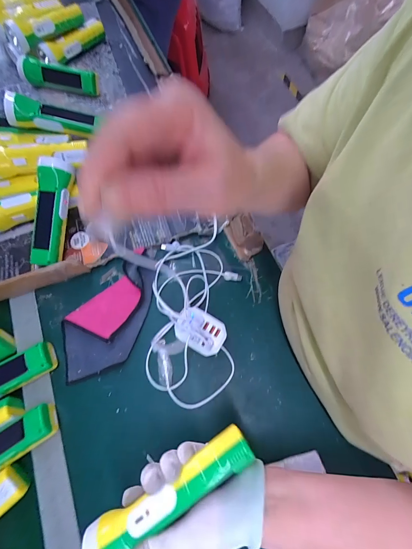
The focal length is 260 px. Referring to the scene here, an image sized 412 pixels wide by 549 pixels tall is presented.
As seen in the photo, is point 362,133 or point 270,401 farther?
point 270,401

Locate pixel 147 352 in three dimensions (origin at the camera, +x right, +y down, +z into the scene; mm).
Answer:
(-89, 119, 388)

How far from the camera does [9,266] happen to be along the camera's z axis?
1.425 feet

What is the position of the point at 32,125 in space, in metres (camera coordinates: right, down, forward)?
(-0.321, -0.277, 0.473)

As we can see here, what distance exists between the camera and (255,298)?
41.4 cm

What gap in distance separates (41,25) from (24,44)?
2.05 inches

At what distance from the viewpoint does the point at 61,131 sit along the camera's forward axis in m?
0.487

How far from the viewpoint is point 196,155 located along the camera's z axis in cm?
14.3

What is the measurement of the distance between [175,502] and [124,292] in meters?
0.262

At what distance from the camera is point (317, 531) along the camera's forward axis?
0.740ft

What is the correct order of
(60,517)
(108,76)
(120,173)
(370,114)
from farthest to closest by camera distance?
(108,76), (60,517), (370,114), (120,173)

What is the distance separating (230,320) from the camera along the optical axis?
1.315 ft

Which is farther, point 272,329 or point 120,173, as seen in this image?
point 272,329

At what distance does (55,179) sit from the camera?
394 millimetres

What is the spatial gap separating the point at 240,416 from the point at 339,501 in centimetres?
14.2

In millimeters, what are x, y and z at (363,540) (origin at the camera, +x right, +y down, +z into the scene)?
(137, 231, 221)

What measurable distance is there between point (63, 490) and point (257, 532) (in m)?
0.272

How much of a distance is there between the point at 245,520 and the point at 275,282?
291mm

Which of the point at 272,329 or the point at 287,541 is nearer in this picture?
the point at 287,541

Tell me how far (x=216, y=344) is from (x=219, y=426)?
11.1cm

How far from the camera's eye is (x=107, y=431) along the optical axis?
0.353m

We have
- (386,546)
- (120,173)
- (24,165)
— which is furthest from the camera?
(24,165)

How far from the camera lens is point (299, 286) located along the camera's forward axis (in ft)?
0.951
